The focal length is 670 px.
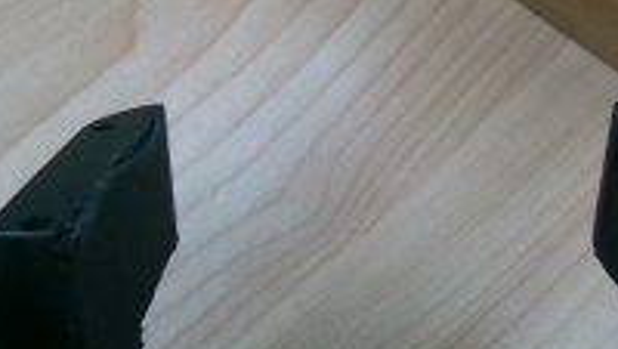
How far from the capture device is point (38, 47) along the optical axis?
6.41 inches

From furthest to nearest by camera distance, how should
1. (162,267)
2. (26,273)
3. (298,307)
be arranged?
(298,307), (162,267), (26,273)

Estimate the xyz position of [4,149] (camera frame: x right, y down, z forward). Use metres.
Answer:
(-0.066, -0.005, 0.150)

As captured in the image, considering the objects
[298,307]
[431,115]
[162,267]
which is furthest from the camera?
[431,115]

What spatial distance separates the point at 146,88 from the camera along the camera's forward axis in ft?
0.52

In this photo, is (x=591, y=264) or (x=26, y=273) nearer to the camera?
(x=26, y=273)

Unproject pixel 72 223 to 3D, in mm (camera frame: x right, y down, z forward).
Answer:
(-25, 5, 72)

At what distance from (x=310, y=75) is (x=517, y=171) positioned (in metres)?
0.05

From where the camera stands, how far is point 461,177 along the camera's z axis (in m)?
0.15

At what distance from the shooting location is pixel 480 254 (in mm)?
139

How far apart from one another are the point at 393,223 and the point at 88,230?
81 mm

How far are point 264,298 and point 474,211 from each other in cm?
4.8

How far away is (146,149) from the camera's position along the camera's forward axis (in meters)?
0.09

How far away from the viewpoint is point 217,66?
160 millimetres

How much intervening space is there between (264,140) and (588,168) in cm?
7.4

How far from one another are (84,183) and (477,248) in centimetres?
8.7

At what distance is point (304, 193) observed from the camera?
0.477 feet

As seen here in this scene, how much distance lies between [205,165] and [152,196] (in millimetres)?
54

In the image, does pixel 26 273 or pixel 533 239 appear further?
pixel 533 239

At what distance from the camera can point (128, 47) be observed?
16.3cm

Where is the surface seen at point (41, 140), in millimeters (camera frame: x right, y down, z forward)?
(-59, -8, 151)

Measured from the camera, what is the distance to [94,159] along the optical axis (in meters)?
0.09

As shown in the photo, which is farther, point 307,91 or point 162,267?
point 307,91
